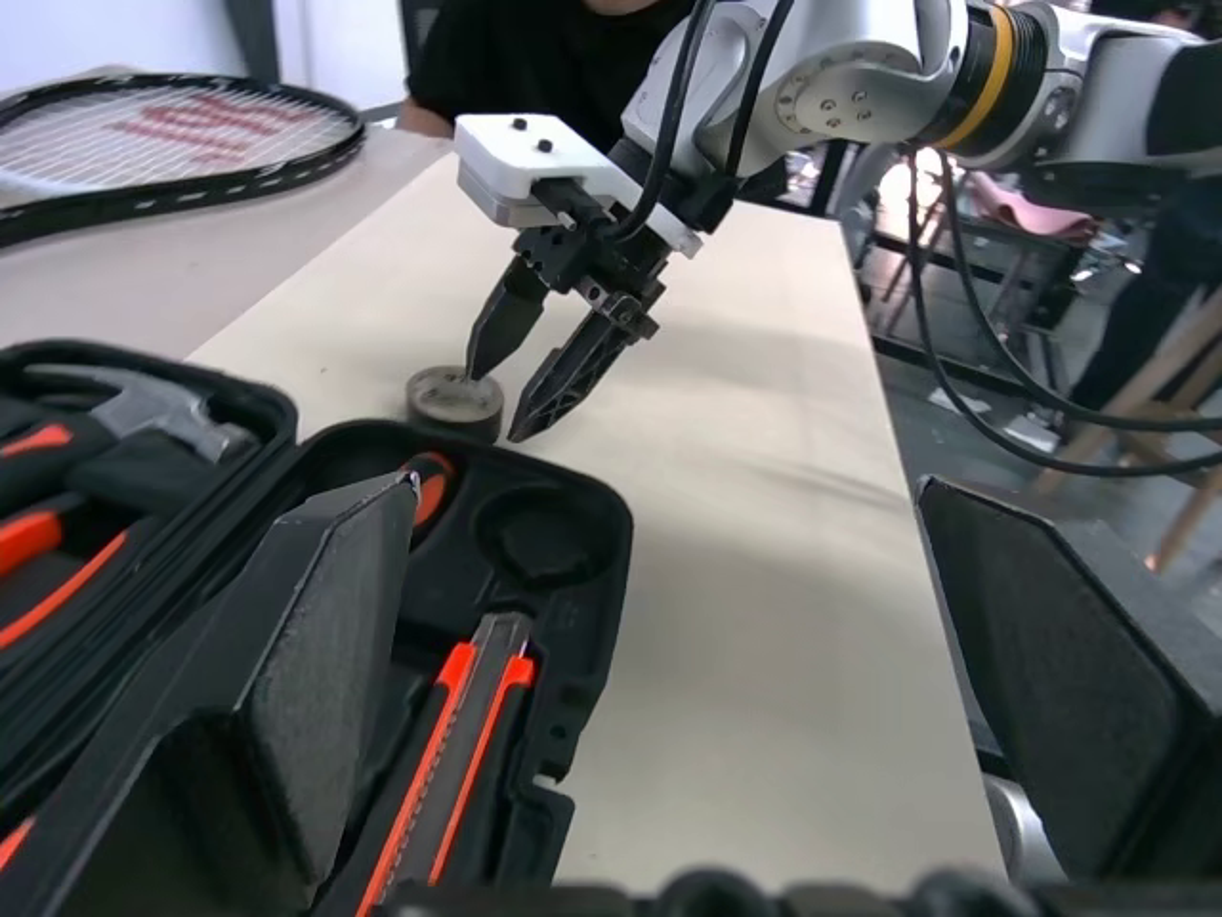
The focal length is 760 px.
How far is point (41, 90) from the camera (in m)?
0.589
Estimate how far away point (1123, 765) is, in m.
0.065
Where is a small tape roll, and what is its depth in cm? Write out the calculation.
Pixel: (447, 402)
Edge pixels: (408, 389), (502, 413)
Size in pixels = √((502 − 408)² + (413 − 389)²) = 97 px
True size ≈ 4.5 cm
Distance from the camera = focal length × true size ÷ size in pixels = 760 × 4.5 ÷ 97 = 35.3 cm
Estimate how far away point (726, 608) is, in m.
0.295
